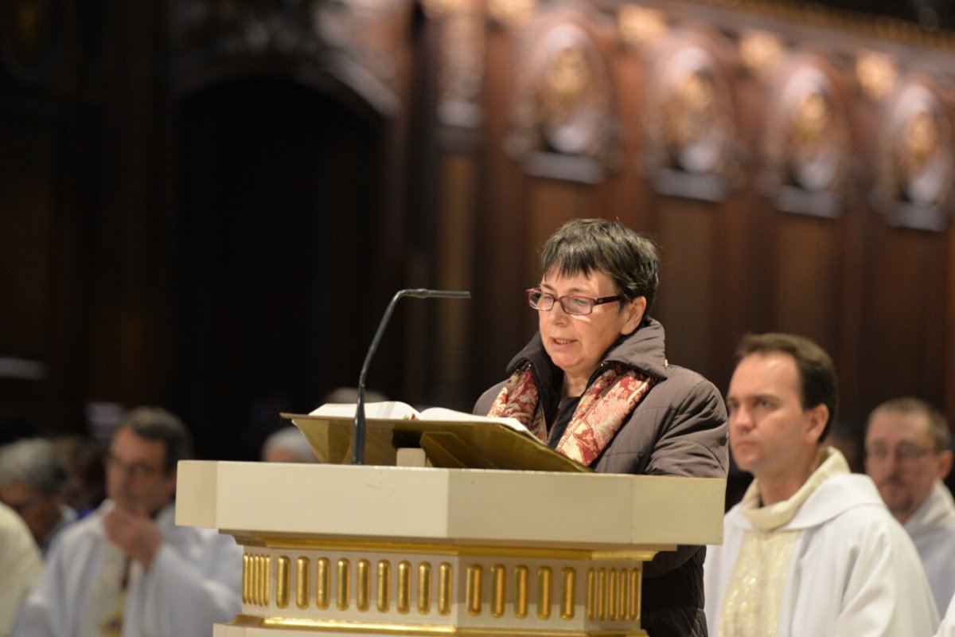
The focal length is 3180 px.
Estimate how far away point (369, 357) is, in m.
4.99
